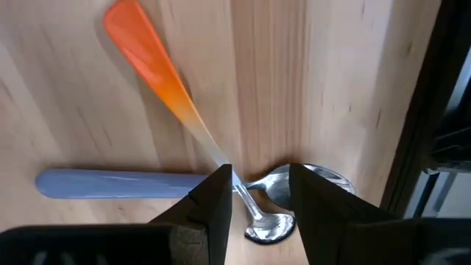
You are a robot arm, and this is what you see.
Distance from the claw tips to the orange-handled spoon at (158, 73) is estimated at 64 mm.
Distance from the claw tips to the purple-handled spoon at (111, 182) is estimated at 81 mm.
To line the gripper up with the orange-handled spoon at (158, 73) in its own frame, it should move 46 mm left and 43 mm up.
